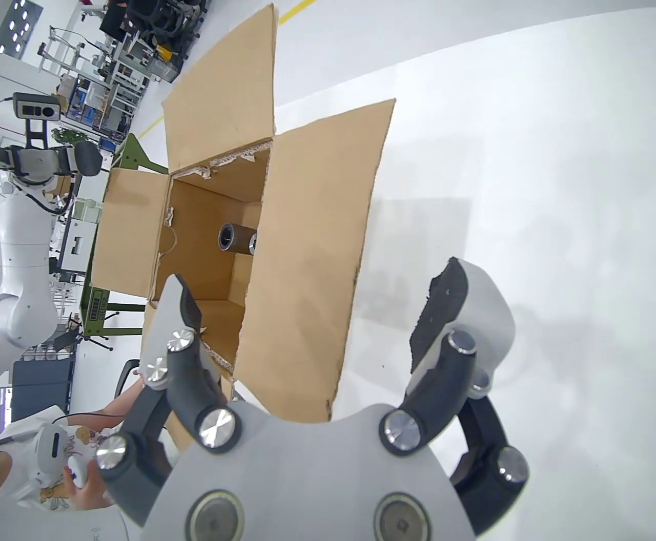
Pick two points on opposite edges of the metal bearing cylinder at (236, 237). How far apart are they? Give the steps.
True size ~ 4.9 cm
Endpoints: (234, 252), (239, 225)
Size in the image = sqrt((239 - 234)**2 + (252 - 225)**2) = 27 px
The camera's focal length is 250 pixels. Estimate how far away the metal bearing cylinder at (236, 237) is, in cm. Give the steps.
Distance from the camera = focal length * true size / size in the image = 250 * 4.9 / 27 = 45.4 cm
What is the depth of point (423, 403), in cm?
6.1
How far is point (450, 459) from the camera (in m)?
0.233
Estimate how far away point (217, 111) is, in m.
0.280
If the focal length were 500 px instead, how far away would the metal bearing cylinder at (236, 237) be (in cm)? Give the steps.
Distance from the camera = focal length * true size / size in the image = 500 * 4.9 / 27 = 90.7 cm
